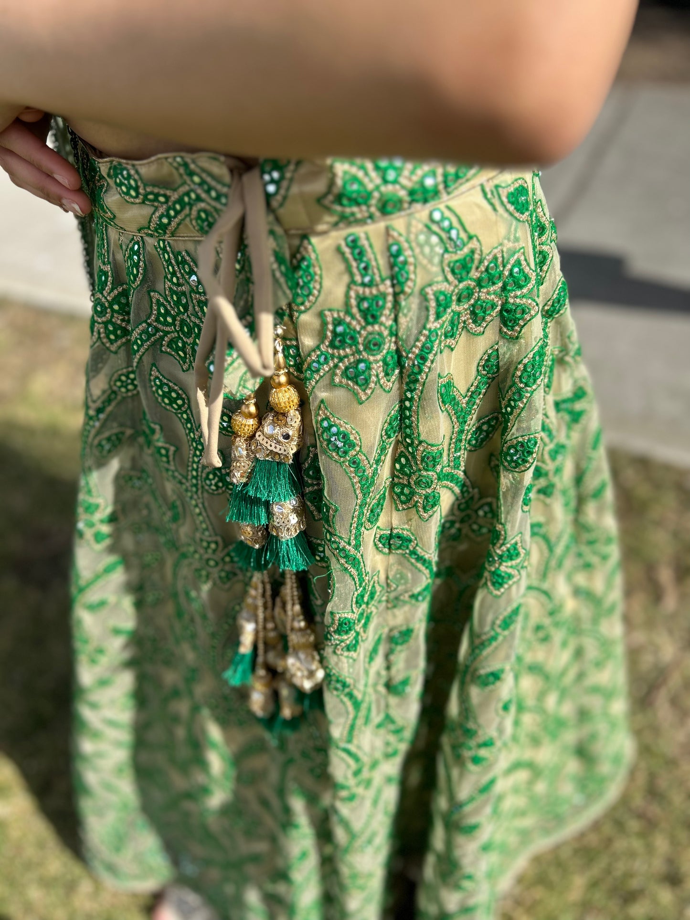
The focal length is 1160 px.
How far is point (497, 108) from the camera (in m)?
0.62
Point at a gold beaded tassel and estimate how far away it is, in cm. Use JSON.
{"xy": [281, 469], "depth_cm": 81.4}
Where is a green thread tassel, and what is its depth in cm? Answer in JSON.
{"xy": [273, 481], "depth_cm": 81.4}
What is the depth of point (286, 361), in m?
0.79
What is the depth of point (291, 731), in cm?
103.0
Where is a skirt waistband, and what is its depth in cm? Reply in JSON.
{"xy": [286, 188], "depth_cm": 71.0}
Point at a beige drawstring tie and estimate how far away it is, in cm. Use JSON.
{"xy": [225, 292], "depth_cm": 74.2}
